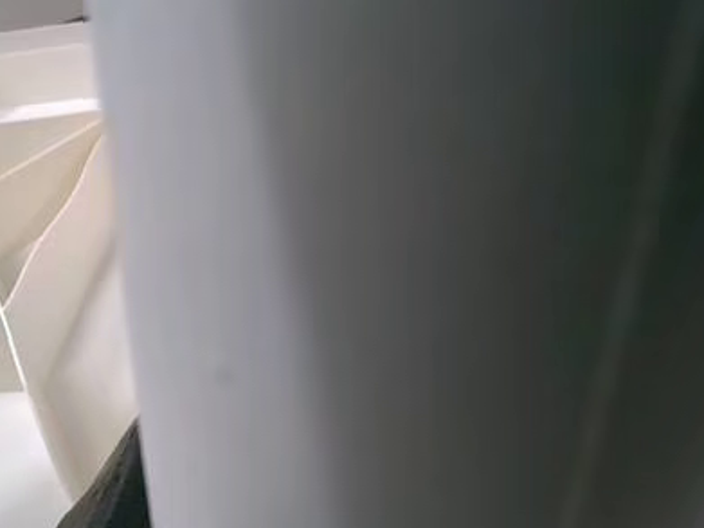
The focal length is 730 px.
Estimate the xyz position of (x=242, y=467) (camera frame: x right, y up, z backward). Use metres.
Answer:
(-0.009, -0.017, -0.061)

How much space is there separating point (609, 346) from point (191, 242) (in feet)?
0.11

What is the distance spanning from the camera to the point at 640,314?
2.14 inches

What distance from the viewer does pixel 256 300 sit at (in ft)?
0.19

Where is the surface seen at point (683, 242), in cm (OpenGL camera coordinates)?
(2.4, 0.1, -5.3)

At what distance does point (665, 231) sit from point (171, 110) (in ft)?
0.13

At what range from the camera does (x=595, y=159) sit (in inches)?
2.03

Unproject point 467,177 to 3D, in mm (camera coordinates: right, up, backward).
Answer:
(8, 6, -52)

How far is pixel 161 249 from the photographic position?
0.06 m

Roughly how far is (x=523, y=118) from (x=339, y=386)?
24 mm

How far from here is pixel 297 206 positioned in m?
0.06

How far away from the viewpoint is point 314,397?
58 mm

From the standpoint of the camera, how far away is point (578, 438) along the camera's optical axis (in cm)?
5.6

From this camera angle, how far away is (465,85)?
0.05 meters

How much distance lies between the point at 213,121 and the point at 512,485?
3.7 centimetres

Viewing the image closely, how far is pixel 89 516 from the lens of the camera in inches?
2.68

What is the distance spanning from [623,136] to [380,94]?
0.02 metres

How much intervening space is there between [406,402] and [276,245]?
0.052ft
